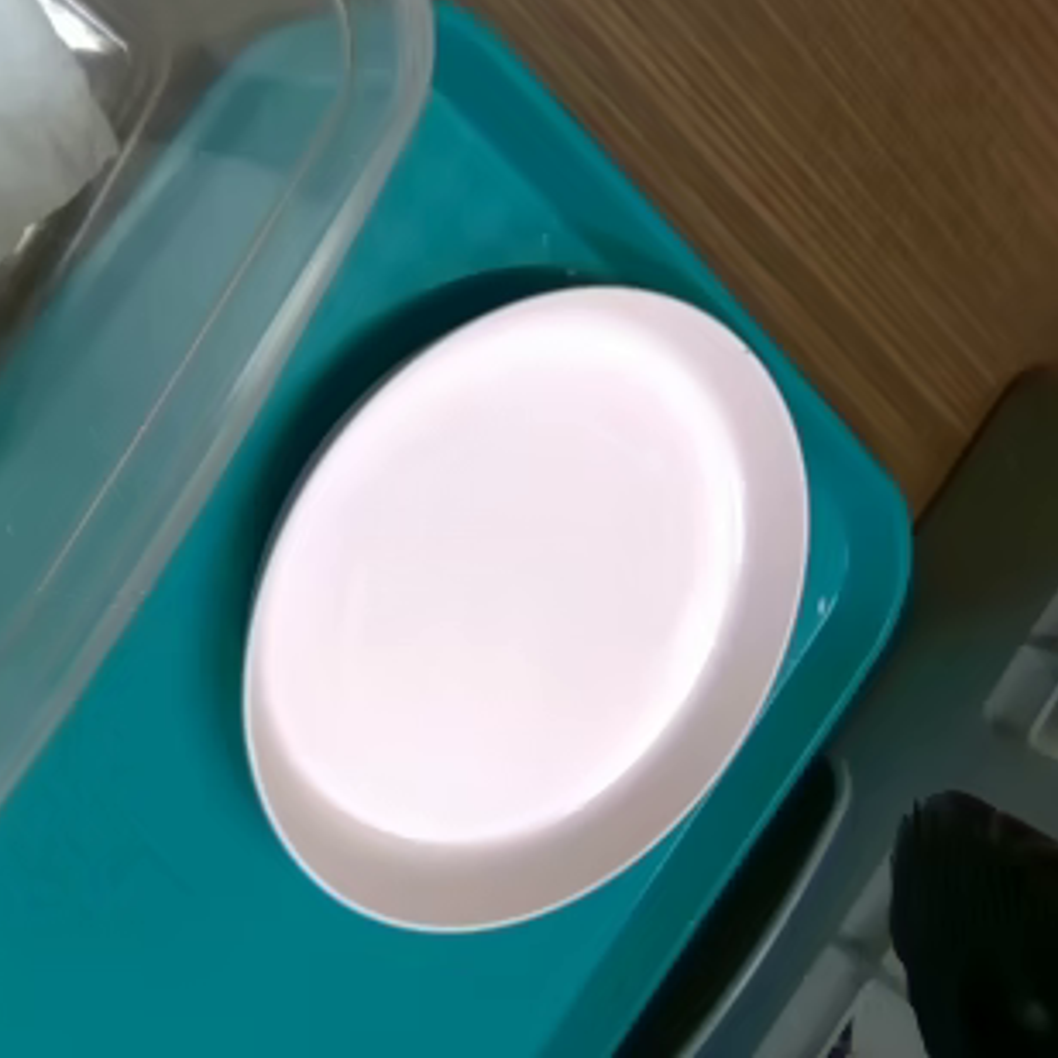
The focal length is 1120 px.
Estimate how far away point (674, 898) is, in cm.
38.3
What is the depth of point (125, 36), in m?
0.234
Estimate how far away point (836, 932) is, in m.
0.356
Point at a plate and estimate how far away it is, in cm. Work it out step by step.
Position in the image: (537, 565)
Edges: (333, 895), (716, 320)
Size in the image = sqrt((716 - 333)^2 + (895 - 320)^2) = 691 px
Actual size ≈ 18.8 cm
Distance from the camera = focal length * actual size / size in the image = 1120 * 18.8 / 691 = 30.5 cm
